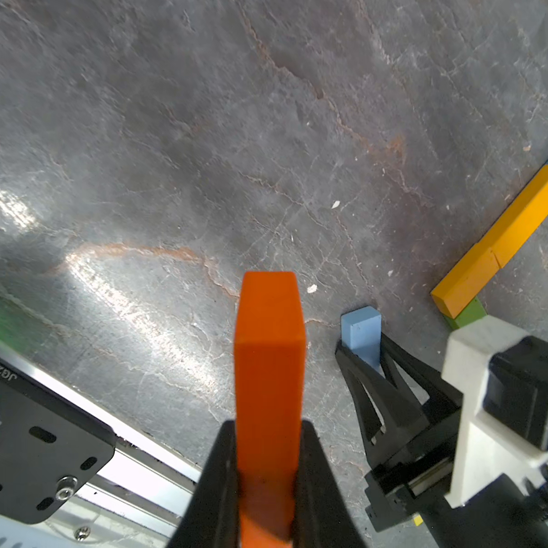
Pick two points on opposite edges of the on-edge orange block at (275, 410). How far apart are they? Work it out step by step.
Real size ≈ 1.4 cm
Opposite edges: (236, 410), (301, 410)
Size in pixels = 301 − 236 = 65 px
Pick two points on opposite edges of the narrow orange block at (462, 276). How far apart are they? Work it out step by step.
Real size ≈ 3.1 cm
Opposite edges: (453, 268), (479, 291)
Size in pixels = √((479 − 453)² + (291 − 268)²) = 35 px
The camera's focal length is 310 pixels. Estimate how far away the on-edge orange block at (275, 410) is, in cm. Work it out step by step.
Depth = focal length × real size / size in pixels = 310 × 1.4 / 65 = 6.7 cm
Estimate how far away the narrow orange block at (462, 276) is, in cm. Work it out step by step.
Depth = focal length × real size / size in pixels = 310 × 3.1 / 35 = 27.5 cm
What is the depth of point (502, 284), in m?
0.308
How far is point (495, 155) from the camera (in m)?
0.250
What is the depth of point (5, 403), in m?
0.169
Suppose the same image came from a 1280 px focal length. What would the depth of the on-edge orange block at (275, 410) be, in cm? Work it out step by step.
Depth = focal length × real size / size in pixels = 1280 × 1.4 / 65 = 27.6 cm
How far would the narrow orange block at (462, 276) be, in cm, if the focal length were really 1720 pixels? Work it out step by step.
Depth = focal length × real size / size in pixels = 1720 × 3.1 / 35 = 152.3 cm
